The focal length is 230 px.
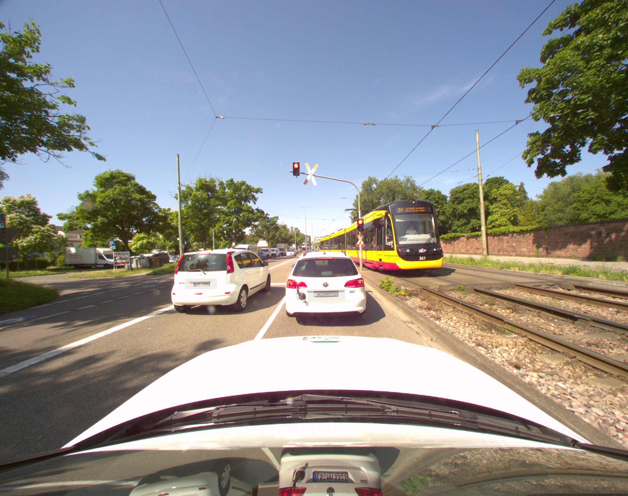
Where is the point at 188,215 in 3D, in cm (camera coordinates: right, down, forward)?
(-1240, -295, 2247)

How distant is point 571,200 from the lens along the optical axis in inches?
2385

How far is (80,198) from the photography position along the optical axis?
20.0 m

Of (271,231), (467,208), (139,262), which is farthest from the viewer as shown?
(467,208)

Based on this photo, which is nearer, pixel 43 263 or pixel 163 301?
pixel 163 301

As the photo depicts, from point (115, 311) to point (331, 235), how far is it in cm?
2743

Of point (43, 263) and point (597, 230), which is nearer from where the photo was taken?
point (597, 230)

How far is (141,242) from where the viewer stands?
48.1m

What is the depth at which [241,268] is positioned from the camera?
6.03m

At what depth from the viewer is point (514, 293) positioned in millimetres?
6618

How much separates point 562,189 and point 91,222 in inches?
3613

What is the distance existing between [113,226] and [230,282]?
25.8m

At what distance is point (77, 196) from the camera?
20.6 metres

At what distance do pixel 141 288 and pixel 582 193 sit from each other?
259 ft

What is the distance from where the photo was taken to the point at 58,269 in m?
32.7

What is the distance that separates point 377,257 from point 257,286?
23.5 feet

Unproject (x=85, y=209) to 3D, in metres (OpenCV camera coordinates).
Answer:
(-20.30, -3.20, 20.51)

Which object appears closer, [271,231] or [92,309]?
[92,309]

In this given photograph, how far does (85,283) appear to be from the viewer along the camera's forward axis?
15.1 m

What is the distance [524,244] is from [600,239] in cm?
472

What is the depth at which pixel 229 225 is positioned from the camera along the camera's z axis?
37.4 m

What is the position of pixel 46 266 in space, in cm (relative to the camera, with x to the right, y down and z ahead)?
(-4160, 300, 3595)

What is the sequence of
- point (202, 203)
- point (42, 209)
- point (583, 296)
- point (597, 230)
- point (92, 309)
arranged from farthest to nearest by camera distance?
point (42, 209), point (202, 203), point (597, 230), point (92, 309), point (583, 296)
